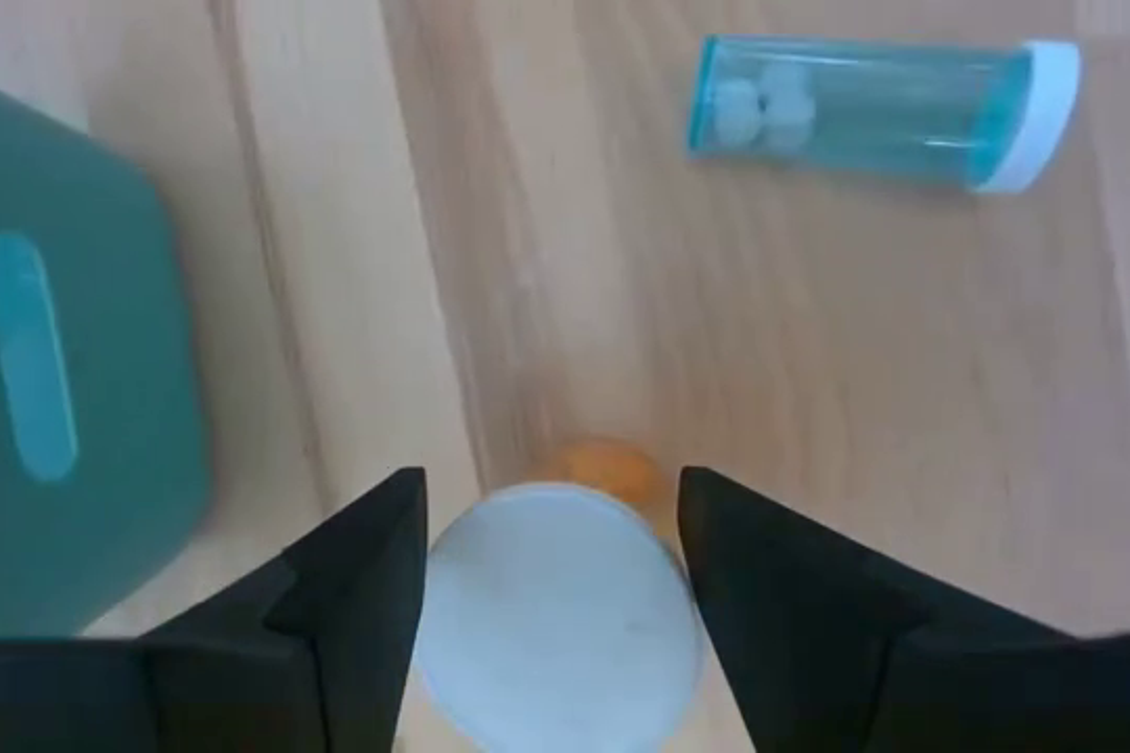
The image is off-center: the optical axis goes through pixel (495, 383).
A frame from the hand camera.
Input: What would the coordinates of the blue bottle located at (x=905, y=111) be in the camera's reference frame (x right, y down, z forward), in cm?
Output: [7.5, -4.9, 12.2]
